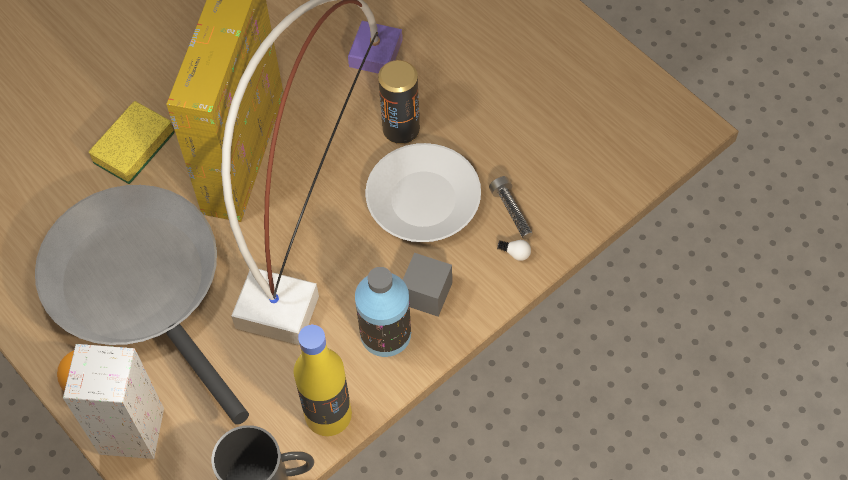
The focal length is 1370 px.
Estimate the can's real width, not how big it looks in the image. Use meters. Reply in plain English. I'd say 0.05 m.
Can you tell how far the can is from the camera in meters? Reply in plain English. I'd estimate 1.84 m.
